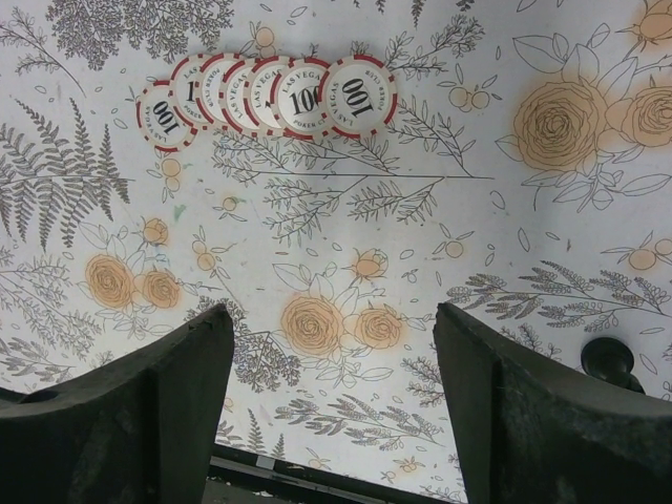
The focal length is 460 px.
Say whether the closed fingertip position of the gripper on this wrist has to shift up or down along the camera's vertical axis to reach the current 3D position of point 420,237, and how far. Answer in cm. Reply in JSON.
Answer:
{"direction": "up", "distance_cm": 2.8}

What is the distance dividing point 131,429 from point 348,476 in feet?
0.861

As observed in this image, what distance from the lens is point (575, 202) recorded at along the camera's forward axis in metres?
0.221

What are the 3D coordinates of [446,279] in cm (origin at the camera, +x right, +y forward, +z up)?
(6.1, 24.9, -1.5)

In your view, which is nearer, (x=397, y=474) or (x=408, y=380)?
(x=408, y=380)

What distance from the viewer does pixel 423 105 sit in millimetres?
227

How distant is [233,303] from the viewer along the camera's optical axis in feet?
0.951

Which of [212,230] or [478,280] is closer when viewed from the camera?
[478,280]

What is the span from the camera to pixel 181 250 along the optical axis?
0.948ft

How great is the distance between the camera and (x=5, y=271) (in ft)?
1.102

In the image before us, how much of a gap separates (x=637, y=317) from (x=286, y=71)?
0.218 m

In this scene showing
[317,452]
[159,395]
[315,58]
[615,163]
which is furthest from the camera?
[317,452]

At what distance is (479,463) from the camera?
104 mm

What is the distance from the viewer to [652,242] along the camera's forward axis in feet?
0.710

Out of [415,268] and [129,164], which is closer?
[415,268]

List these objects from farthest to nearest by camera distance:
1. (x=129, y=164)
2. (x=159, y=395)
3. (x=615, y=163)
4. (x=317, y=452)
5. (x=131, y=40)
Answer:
(x=317, y=452)
(x=129, y=164)
(x=131, y=40)
(x=615, y=163)
(x=159, y=395)

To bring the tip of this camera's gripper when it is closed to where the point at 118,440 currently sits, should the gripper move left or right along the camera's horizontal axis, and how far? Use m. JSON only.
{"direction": "left", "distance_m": 0.034}

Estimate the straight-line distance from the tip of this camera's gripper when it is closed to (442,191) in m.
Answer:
0.116

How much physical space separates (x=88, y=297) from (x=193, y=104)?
0.165 metres

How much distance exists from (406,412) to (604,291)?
0.431 feet

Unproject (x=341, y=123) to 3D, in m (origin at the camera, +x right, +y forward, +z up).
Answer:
(0.003, 0.233, 0.066)

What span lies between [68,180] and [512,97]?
0.274 metres

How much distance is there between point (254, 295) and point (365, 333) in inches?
2.88

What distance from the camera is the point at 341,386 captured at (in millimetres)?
286

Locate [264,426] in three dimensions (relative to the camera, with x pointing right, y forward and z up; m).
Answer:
(-0.050, 0.311, -0.121)

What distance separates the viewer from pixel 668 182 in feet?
0.682

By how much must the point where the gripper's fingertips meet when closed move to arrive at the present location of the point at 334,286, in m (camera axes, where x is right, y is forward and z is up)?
(0.000, 0.119, 0.000)
